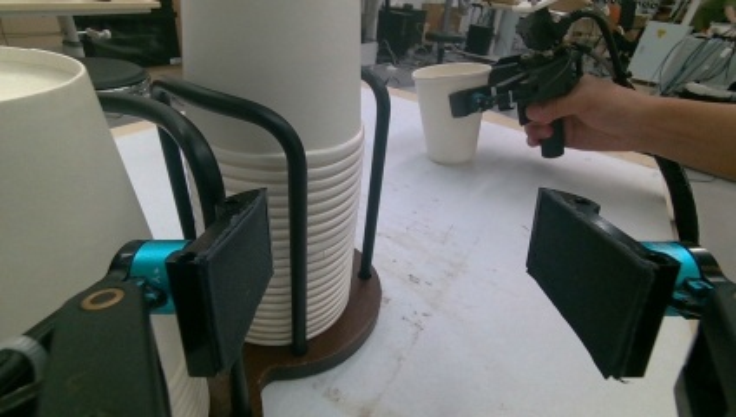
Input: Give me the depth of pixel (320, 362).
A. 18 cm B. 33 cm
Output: A
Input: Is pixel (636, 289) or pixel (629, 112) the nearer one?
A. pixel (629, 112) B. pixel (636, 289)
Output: B
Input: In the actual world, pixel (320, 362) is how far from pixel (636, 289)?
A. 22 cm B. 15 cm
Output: B
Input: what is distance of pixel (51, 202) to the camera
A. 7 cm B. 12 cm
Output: A
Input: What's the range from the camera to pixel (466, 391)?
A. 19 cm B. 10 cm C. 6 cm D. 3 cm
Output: A
